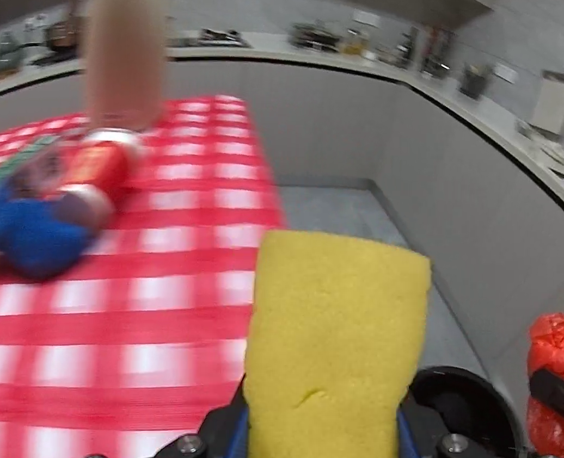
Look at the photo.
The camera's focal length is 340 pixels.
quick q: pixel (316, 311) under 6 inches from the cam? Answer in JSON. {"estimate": true}
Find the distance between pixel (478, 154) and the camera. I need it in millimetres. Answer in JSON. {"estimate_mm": 1202}
